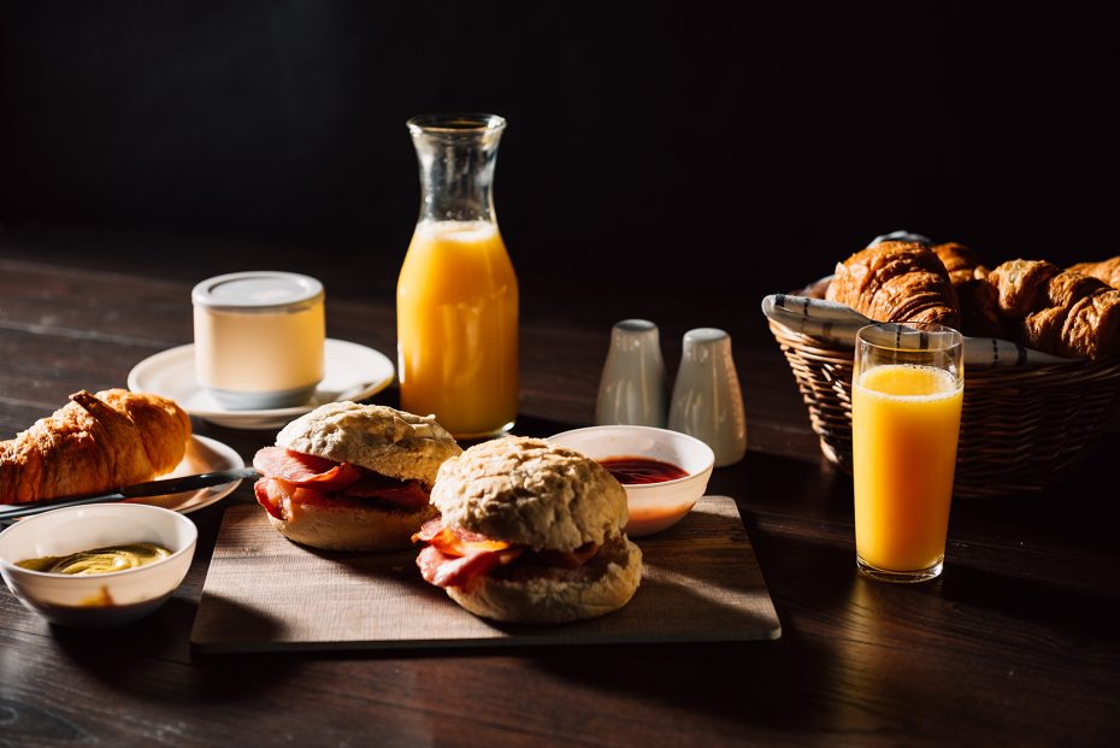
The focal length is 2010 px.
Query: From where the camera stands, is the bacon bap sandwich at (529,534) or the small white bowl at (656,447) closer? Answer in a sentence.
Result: Measured from the camera, the closer of the bacon bap sandwich at (529,534) and the small white bowl at (656,447) is the bacon bap sandwich.
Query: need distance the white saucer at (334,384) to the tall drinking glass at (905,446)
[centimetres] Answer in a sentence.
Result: The Euclidean distance from the white saucer at (334,384) to the tall drinking glass at (905,446) measures 44.6 cm.
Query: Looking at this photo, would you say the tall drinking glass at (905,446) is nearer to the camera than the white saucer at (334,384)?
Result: yes
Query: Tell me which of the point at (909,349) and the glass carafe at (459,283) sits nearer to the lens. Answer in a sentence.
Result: Of the two, the point at (909,349) and the glass carafe at (459,283), the one nearest the camera is the point at (909,349).
